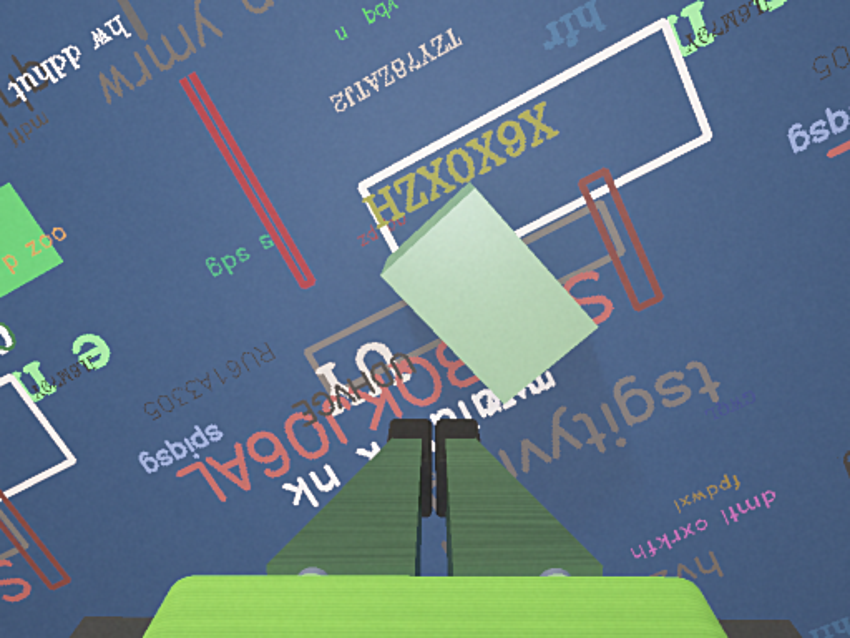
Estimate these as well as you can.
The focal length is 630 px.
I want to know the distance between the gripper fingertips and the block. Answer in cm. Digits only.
10.1
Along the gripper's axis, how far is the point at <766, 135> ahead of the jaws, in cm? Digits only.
13.8
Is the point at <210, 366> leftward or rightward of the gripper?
left
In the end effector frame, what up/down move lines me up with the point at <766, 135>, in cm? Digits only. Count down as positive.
-7.7
